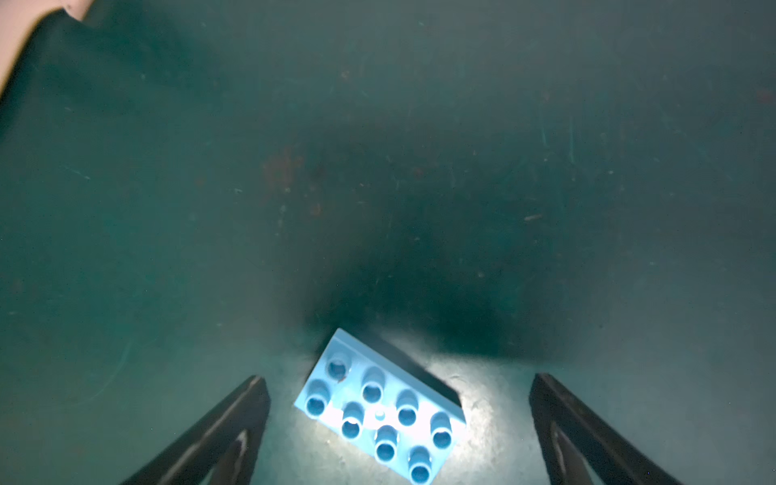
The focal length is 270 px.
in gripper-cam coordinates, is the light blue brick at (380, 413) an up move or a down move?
Down.
